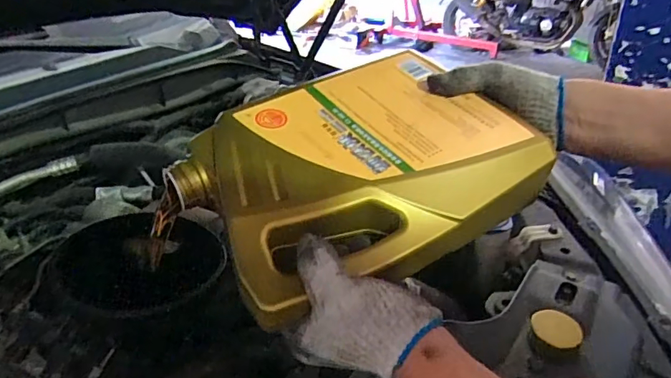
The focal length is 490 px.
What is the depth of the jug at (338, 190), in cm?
46.8
